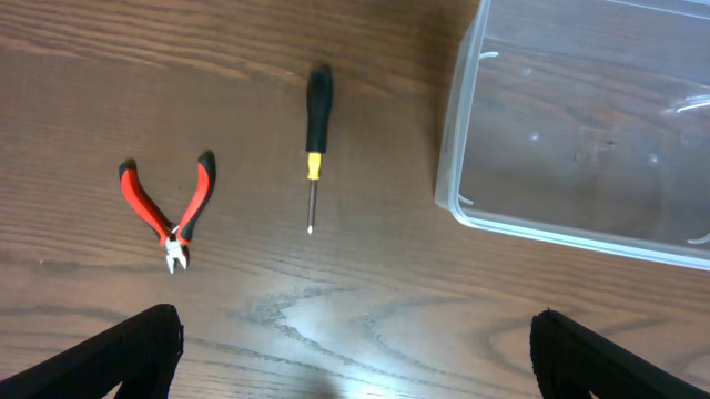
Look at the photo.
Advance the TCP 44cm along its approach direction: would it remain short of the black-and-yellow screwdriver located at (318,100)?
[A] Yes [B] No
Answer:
B
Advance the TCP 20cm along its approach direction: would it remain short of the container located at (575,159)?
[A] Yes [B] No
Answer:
A
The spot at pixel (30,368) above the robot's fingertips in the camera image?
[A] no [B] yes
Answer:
A
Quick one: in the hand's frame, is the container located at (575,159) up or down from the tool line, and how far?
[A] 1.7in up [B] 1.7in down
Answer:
B
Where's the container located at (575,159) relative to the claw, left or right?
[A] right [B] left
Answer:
A
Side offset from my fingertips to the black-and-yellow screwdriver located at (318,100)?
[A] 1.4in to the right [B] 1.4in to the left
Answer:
B
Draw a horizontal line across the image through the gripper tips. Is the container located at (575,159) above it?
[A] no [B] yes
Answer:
B
